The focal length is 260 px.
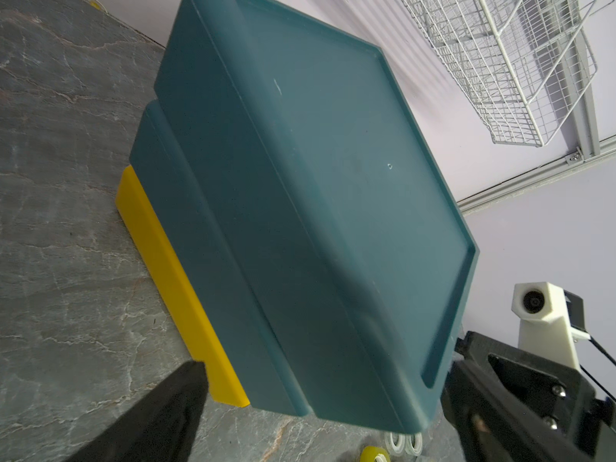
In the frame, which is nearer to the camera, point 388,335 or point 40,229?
point 388,335

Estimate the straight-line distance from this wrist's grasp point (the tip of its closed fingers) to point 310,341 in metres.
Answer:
0.035

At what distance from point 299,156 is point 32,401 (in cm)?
25.0

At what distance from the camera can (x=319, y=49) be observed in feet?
0.513

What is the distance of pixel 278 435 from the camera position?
29.2 centimetres

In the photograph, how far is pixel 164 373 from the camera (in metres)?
0.246

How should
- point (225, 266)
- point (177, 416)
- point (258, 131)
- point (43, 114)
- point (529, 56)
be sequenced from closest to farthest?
1. point (177, 416)
2. point (258, 131)
3. point (225, 266)
4. point (43, 114)
5. point (529, 56)

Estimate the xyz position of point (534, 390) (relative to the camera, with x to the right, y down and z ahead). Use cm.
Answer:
(14.4, 9.5, 15.7)

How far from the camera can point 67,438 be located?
0.651ft

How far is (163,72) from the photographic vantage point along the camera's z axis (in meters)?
0.137

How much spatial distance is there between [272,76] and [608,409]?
26.1 centimetres

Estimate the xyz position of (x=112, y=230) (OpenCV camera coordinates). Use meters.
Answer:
(-0.184, -0.001, 0.256)

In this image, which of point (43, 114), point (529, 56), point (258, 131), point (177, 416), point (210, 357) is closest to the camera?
point (177, 416)

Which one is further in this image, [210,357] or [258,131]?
[210,357]

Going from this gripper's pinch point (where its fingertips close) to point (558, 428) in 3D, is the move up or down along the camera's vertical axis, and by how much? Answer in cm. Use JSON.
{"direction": "down", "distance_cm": 5.7}

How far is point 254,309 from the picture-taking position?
0.155m

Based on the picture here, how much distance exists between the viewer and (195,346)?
0.239 m

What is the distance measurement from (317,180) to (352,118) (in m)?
0.068

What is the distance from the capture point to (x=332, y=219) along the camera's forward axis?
11.0 centimetres

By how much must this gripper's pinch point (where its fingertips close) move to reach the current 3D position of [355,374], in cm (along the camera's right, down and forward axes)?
(1.6, 1.1, 2.1)

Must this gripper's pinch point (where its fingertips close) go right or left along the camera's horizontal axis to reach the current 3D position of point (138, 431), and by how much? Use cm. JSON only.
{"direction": "left", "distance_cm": 4.9}

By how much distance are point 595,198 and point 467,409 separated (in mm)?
839

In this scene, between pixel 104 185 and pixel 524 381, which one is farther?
pixel 104 185

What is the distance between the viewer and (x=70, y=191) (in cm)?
24.6

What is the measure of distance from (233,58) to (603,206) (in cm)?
87.8

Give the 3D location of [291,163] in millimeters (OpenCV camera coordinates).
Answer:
(-7, -26, 108)

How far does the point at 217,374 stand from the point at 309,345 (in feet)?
0.434
